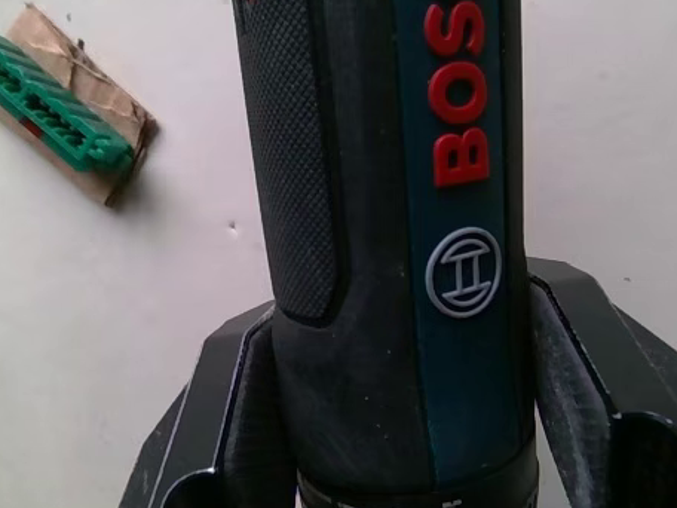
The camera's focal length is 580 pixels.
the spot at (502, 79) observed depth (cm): 6.7
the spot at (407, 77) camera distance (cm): 6.3
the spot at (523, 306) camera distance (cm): 7.6
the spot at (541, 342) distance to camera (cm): 7.7
